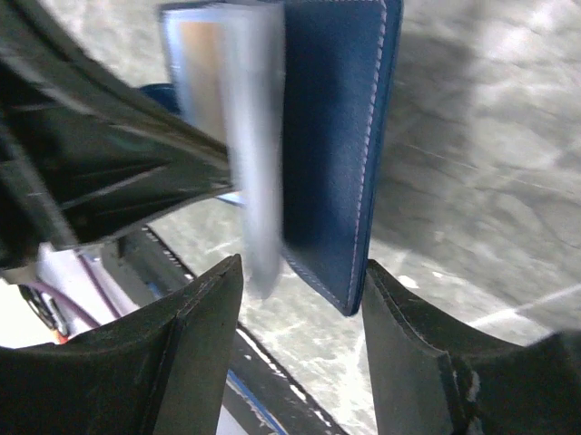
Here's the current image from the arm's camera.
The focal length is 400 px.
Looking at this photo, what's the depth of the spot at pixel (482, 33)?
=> Roughly 11.1 cm from the viewpoint.
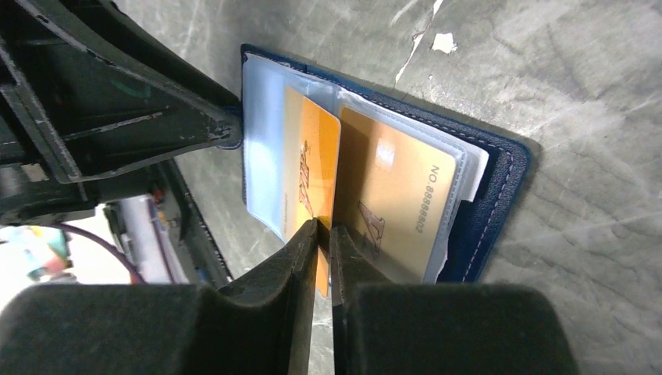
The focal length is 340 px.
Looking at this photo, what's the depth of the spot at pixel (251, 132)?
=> Roughly 19.2 cm from the viewpoint.
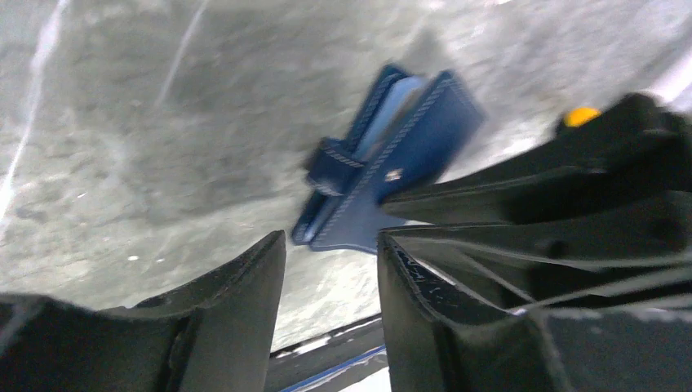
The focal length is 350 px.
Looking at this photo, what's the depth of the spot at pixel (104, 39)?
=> Roughly 9.8 cm from the viewpoint.
